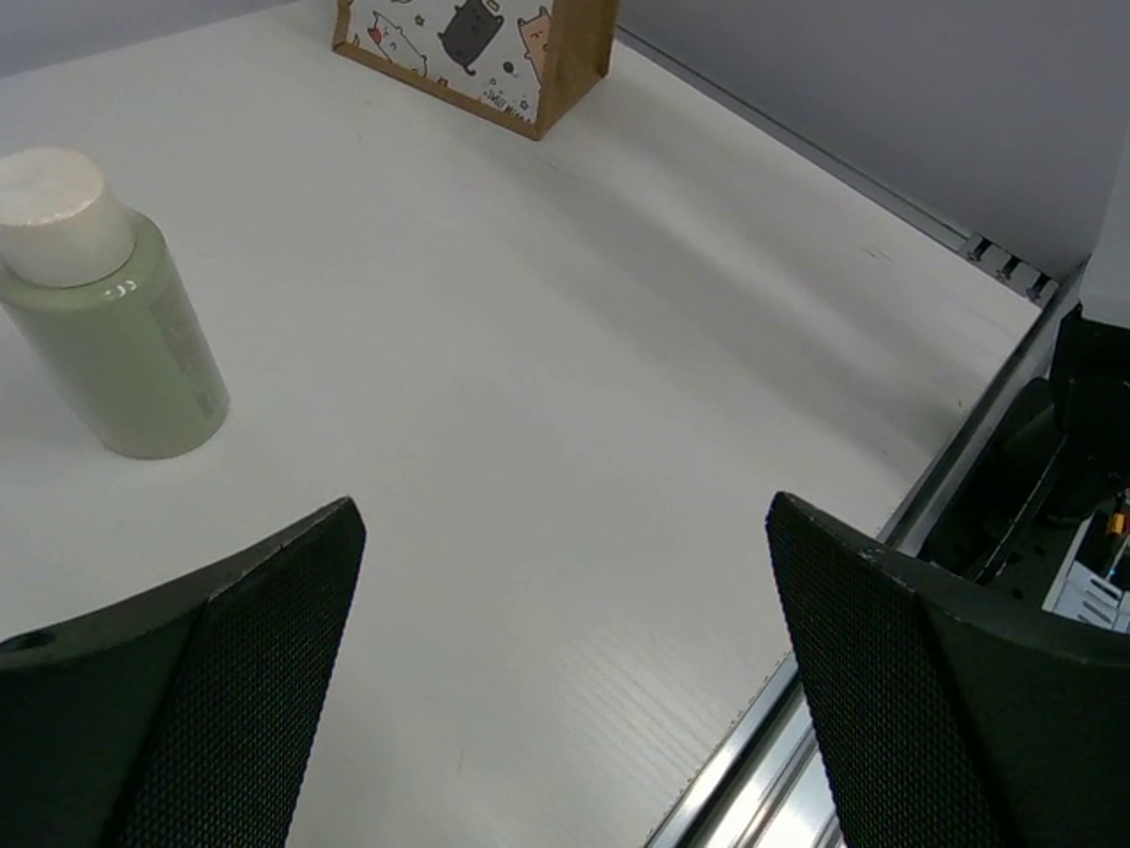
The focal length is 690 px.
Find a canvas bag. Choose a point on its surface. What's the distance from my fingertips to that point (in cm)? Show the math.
Where the fingertips would meet: at (562, 512), depth ~ 14.9 cm
Canvas bag: at (512, 62), depth ~ 54.0 cm
Forward = object depth - fingertip depth = 54.0 - 14.9 = 39.1 cm
Right of the fingertips ~ -4.4 cm
Down from the fingertips ~ -30.7 cm
Straight-line distance = sqrt(forward**2 + right**2 + down**2) = sqrt(39.1**2 + (-4.4)**2 + (-30.7)**2) = 49.9 cm
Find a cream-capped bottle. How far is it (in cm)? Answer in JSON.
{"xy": [92, 292], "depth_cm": 27.7}
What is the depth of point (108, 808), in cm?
7.1
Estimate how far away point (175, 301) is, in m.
0.32
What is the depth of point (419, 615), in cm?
34.6
